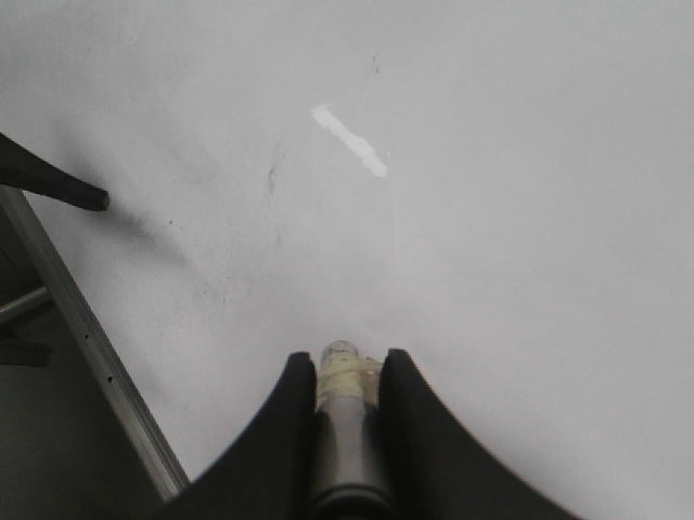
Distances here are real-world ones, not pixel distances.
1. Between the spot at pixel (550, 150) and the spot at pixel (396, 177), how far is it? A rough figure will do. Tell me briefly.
About 6 centimetres apart.
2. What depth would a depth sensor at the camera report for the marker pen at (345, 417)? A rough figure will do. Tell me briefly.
10 centimetres or so.
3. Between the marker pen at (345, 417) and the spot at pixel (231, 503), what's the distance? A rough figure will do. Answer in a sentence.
I get 4 centimetres.
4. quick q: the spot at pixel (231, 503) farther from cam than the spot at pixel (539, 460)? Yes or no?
No.
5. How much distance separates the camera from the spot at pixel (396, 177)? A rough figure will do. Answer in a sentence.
It's about 23 centimetres away.
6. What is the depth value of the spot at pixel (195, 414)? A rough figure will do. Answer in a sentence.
It's about 28 centimetres away.
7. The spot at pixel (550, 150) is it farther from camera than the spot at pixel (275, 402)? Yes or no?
Yes.
